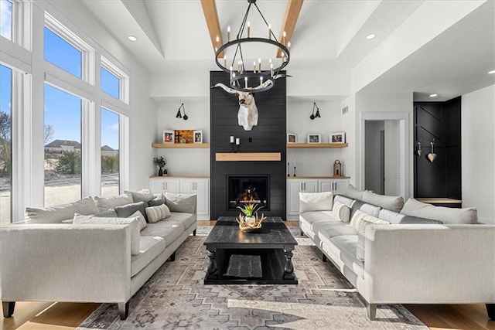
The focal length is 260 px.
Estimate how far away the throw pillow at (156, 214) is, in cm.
355.7
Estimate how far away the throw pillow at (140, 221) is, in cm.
312.1
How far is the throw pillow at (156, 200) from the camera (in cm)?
386.6
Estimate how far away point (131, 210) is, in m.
3.164
